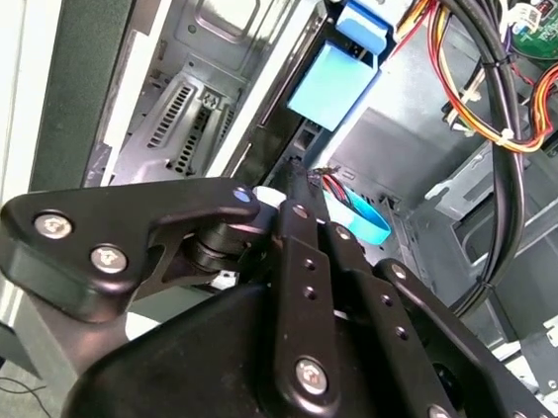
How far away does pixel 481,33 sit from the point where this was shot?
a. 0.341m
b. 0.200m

b.

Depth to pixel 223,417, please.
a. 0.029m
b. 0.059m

b.

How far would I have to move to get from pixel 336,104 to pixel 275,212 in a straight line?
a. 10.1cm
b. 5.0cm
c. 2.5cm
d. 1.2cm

b.

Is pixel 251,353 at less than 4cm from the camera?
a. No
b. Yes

a.

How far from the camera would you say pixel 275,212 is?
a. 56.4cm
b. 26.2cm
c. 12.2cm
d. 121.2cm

c.

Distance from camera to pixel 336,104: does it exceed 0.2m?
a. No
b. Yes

a.

